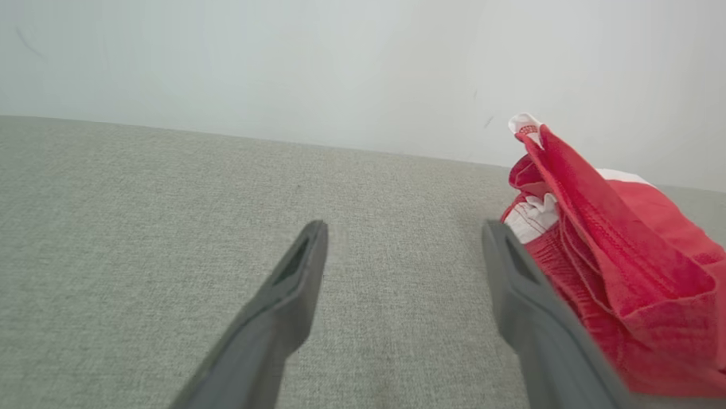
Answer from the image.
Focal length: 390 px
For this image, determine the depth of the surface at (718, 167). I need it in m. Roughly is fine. I'd say 0.59 m.
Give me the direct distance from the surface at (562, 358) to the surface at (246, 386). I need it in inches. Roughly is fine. I get 2 in.
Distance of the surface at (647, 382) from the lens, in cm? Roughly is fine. Maybe 16 cm.
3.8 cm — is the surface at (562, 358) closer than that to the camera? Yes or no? no
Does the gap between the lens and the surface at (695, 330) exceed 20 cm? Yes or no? no
